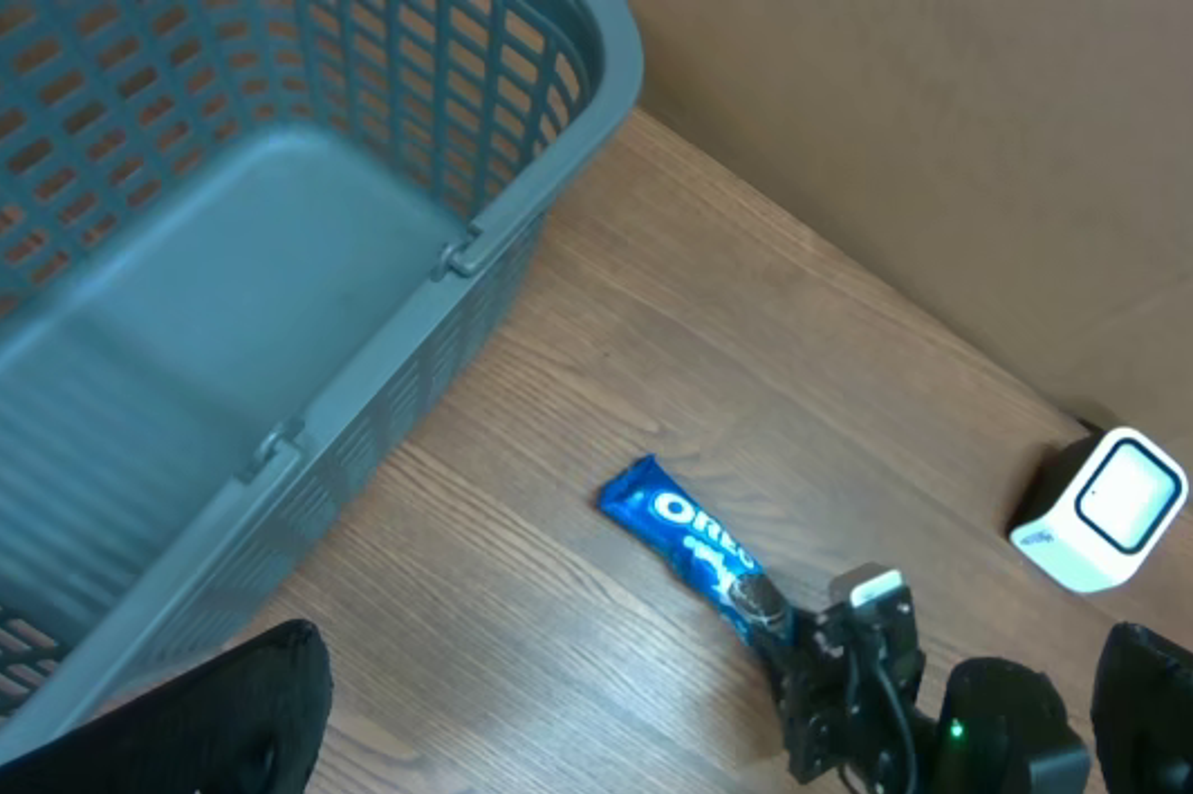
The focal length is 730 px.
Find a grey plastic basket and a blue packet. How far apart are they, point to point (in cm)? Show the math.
Grey plastic basket: pixel (279, 169), depth ≈ 54.8 cm
Blue packet: pixel (646, 503), depth ≈ 53.1 cm
Gap across the image ≈ 37.7 cm
Depth gap = 54.8 - 53.1 = 1.7 cm
Total distance = √(gap across the image² + depth gap²) = √(37.7² + 1.7²) = 37.7 cm
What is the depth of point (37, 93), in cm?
36.8
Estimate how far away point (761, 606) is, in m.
0.52
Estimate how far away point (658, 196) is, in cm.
65.6
